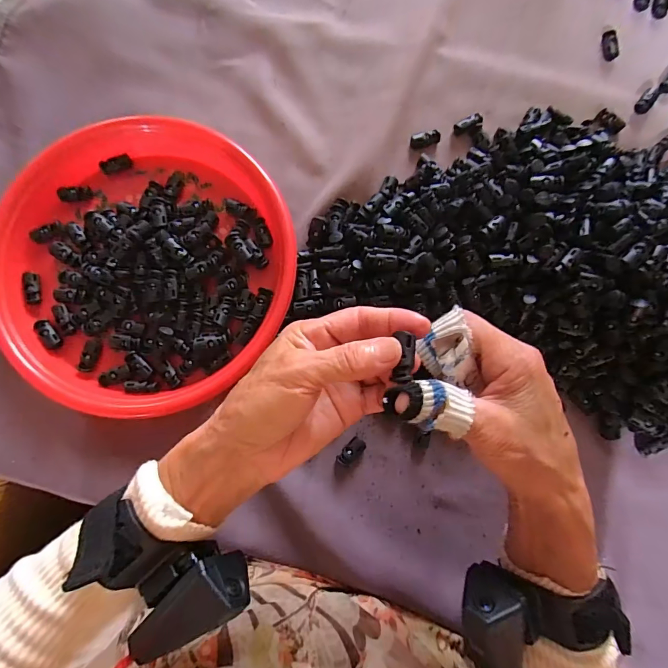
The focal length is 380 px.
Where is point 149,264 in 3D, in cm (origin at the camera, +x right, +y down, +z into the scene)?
(-16.0, -6.0, 33.3)

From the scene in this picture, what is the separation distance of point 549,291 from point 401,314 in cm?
16.9

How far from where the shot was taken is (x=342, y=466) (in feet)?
1.097

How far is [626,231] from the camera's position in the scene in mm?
302

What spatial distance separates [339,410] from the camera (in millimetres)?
236

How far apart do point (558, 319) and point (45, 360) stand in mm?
430

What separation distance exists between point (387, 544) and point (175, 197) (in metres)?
0.363

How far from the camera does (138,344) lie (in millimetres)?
333

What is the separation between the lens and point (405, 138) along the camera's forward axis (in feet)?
1.211

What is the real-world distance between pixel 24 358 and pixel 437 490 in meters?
0.365

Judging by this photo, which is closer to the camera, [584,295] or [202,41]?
[584,295]

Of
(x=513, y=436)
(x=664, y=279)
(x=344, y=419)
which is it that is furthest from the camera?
(x=664, y=279)

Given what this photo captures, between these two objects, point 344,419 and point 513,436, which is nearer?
point 513,436

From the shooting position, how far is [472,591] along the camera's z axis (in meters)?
0.226

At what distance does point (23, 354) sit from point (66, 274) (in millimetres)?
75

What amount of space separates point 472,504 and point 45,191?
0.466 metres

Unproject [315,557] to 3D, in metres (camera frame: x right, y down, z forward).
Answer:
(-0.016, 0.185, 0.319)

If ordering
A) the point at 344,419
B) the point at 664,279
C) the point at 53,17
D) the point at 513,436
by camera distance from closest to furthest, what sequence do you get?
1. the point at 513,436
2. the point at 344,419
3. the point at 664,279
4. the point at 53,17

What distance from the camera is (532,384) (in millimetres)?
199

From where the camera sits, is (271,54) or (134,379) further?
(271,54)

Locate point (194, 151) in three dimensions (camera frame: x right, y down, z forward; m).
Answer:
(-0.128, -0.167, 0.352)

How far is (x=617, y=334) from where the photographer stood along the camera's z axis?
315 millimetres

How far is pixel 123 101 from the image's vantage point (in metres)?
0.369
